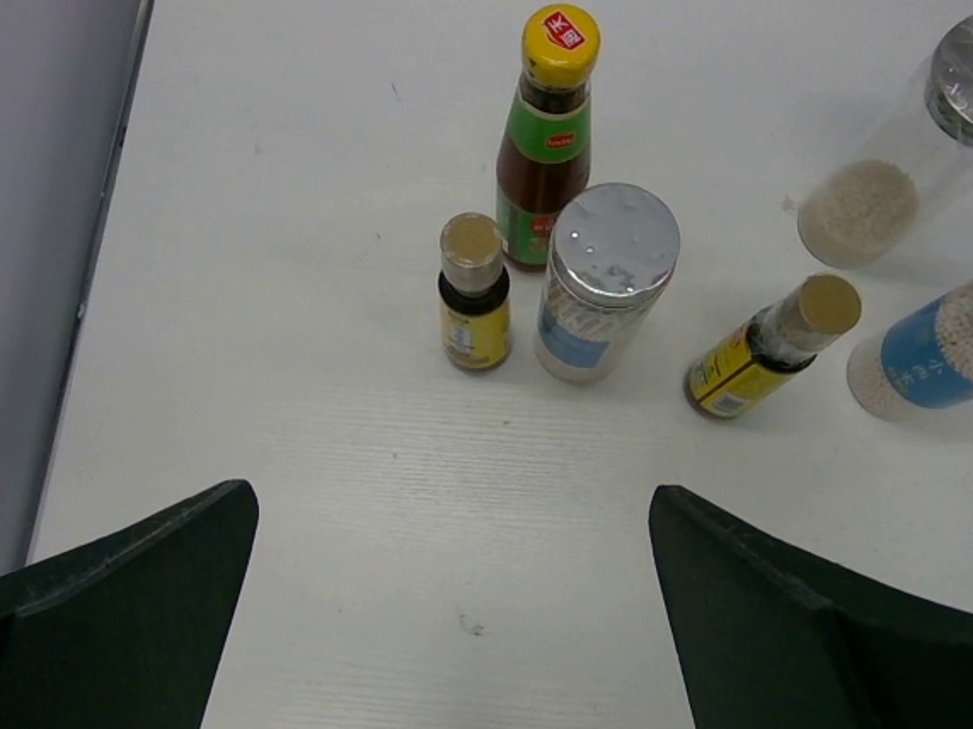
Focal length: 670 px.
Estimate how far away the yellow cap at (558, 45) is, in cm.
27.7
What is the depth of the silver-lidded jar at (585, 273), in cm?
32.0
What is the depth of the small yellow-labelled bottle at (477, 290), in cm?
33.5
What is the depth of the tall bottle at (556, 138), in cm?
32.7
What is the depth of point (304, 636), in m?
0.404
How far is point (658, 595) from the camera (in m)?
0.405
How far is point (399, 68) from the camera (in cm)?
48.4
